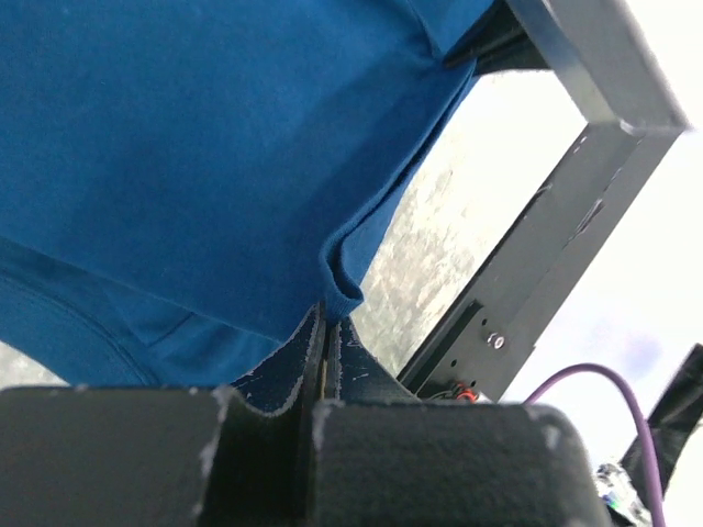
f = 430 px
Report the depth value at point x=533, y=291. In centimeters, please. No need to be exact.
roughly 37 cm

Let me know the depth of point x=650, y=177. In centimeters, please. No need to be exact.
roughly 43 cm

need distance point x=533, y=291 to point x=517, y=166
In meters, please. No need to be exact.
roughly 0.12 m

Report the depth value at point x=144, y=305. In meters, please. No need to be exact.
roughly 0.19 m

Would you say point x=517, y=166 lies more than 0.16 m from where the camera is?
yes

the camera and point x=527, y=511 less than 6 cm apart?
yes

